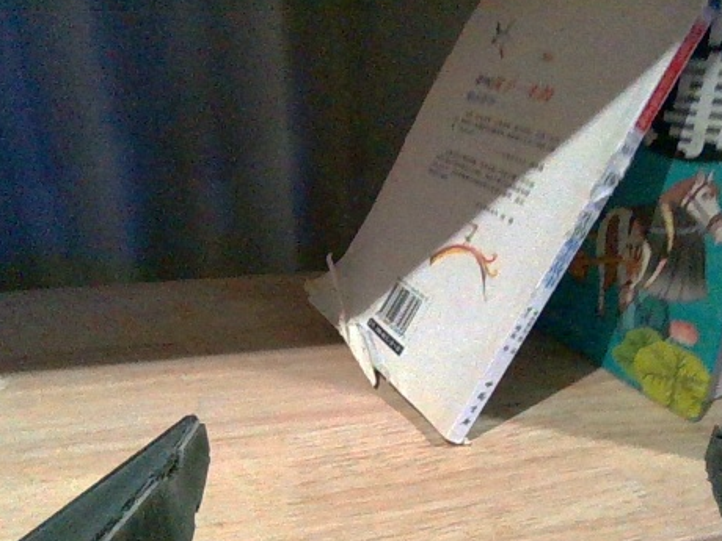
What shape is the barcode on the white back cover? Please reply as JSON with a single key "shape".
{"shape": "rectangular"}

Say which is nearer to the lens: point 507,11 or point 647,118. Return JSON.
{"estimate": "point 647,118"}

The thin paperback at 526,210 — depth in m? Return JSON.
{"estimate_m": 0.258}

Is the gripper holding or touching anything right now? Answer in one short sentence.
No, the gripper's fingers are apart and don't appear to be holding or touching anything.

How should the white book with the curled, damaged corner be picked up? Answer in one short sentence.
Grip it gently by the spine and keep clear of the curled corner so it doesn't tear further.

